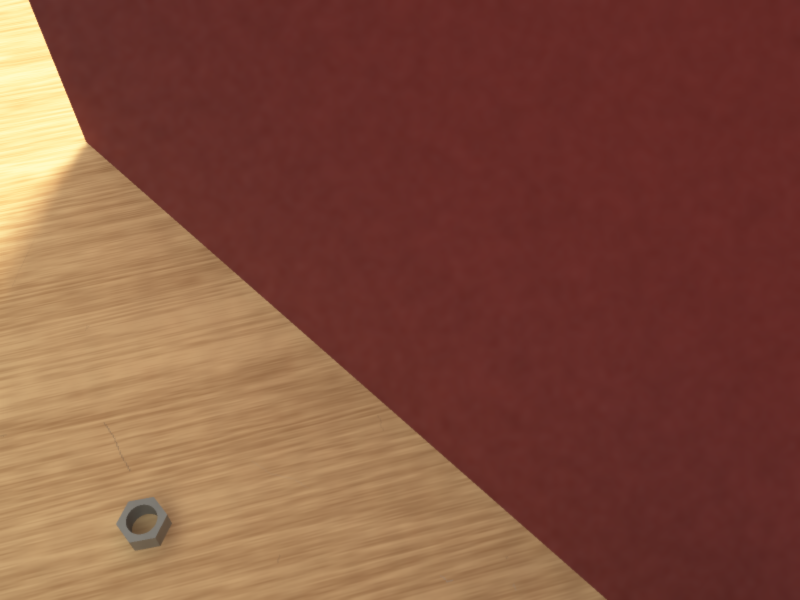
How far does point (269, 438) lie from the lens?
8.54 inches

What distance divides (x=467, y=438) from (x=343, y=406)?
1.50 inches

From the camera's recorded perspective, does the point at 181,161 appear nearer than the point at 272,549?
No

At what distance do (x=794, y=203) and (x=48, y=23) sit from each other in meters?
0.202

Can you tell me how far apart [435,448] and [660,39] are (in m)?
0.136

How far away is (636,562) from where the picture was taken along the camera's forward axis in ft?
0.564

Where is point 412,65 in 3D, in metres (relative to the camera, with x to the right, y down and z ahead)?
(0.002, -0.033, 0.129)

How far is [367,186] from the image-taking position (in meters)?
0.161

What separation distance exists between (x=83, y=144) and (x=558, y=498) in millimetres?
180

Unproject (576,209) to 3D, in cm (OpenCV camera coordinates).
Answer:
(2.3, -1.2, 12.1)

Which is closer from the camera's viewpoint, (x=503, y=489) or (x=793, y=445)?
(x=793, y=445)

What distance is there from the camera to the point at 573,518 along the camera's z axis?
181mm

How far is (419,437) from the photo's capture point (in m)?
0.216

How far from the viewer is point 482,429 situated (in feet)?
0.615

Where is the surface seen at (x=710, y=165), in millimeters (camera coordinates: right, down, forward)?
(34, -15, 99)

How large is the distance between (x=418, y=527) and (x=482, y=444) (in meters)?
0.027

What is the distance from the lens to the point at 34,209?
26.1 centimetres

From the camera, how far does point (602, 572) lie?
18.6 cm

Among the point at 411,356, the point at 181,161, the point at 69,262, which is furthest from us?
the point at 69,262

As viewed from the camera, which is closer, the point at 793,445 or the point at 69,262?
the point at 793,445

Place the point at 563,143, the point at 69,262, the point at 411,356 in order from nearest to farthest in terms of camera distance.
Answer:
1. the point at 563,143
2. the point at 411,356
3. the point at 69,262

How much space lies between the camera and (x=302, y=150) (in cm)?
17.1

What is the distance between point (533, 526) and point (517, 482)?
14 mm
